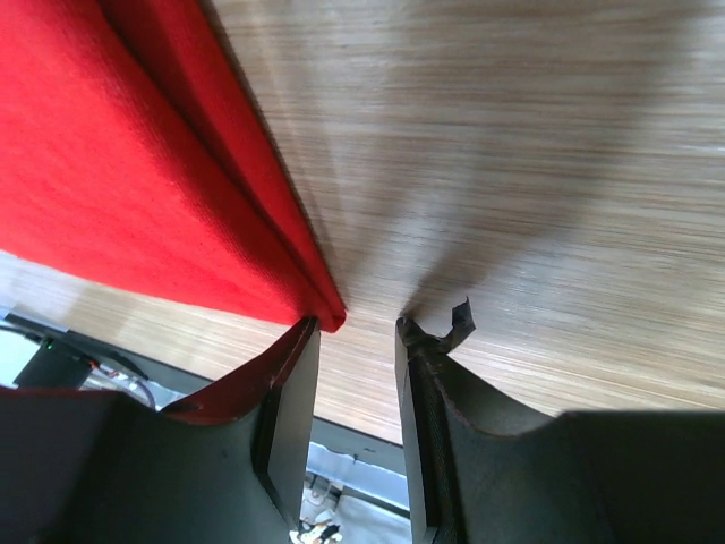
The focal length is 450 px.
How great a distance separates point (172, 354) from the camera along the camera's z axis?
369 millimetres

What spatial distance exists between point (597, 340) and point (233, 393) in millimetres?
91

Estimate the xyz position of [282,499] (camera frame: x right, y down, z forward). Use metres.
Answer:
(-0.016, 0.045, 0.086)

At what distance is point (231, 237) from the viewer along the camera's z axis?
0.364 feet

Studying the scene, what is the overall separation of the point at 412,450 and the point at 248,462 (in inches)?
1.94

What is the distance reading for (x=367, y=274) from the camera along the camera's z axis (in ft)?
0.428

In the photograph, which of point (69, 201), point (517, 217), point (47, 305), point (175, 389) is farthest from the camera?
point (175, 389)

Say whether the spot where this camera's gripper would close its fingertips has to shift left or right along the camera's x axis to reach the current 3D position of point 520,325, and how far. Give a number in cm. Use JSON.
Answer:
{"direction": "right", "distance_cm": 4.6}

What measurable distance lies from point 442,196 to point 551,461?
0.205 ft

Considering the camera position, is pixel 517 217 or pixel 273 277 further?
pixel 273 277

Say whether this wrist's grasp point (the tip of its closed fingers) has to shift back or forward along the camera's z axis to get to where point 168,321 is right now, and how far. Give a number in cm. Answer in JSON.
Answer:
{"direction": "forward", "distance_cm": 12.5}

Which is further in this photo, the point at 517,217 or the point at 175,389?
the point at 175,389

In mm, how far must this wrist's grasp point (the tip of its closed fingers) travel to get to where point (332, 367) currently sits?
85

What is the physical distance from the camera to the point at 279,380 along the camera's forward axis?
88mm

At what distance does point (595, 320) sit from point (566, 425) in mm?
84

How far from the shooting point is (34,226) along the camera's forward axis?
16.0cm

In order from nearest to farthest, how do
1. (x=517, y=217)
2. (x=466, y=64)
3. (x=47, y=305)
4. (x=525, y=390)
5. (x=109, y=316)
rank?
(x=466, y=64) < (x=517, y=217) < (x=525, y=390) < (x=109, y=316) < (x=47, y=305)

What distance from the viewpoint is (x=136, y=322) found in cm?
31.5

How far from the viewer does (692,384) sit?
0.381 feet

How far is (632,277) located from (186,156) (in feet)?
0.316

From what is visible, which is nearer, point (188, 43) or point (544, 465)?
point (544, 465)

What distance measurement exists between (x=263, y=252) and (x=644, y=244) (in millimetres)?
87

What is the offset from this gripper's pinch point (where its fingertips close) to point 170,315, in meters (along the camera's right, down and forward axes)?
(-0.110, 0.008, 0.109)

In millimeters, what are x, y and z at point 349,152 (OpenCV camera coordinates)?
(-3, -24, 90)

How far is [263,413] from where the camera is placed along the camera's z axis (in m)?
0.071

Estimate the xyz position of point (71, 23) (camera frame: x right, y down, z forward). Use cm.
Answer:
(-4.8, -4.1, 7.2)

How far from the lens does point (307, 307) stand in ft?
0.464
